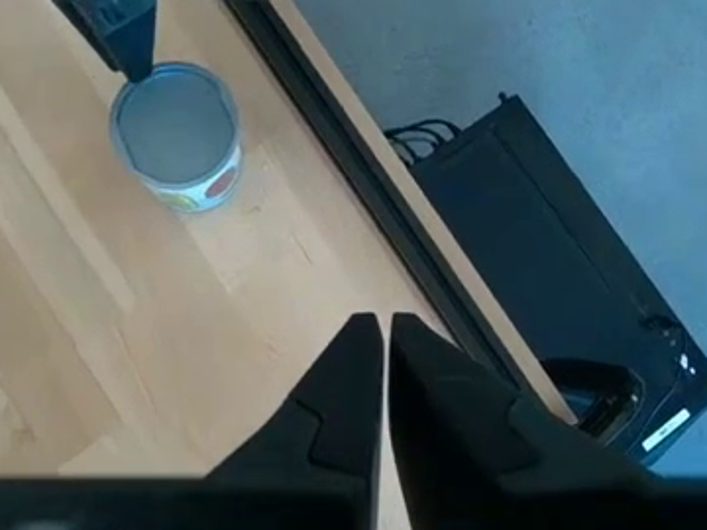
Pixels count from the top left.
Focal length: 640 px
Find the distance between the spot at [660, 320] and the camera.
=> 82.9 cm
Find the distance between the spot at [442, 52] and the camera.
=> 133.4 cm
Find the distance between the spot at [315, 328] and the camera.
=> 39.8 cm
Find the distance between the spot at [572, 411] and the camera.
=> 42.2 cm
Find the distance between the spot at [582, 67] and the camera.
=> 138.7 cm
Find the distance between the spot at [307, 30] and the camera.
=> 40.2 cm
